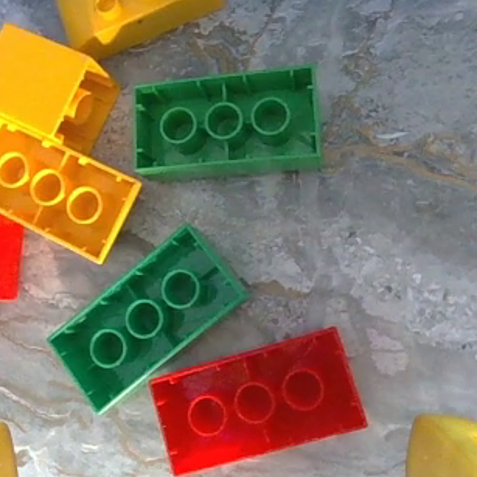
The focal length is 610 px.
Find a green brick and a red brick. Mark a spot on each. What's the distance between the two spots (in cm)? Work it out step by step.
Green brick: pixel (146, 317), depth ≈ 21.0 cm
Red brick: pixel (258, 403), depth ≈ 19.5 cm
Offset in the image plane ≈ 4.5 cm
Depth offset = 21.0 - 19.5 = 1.5 cm
Total distance = √(offset in the image plane² + depth offset²) = √(4.5² + 1.5²) = 4.7 cm
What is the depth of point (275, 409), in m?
0.193
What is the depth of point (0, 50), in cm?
21.8
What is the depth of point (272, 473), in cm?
20.9
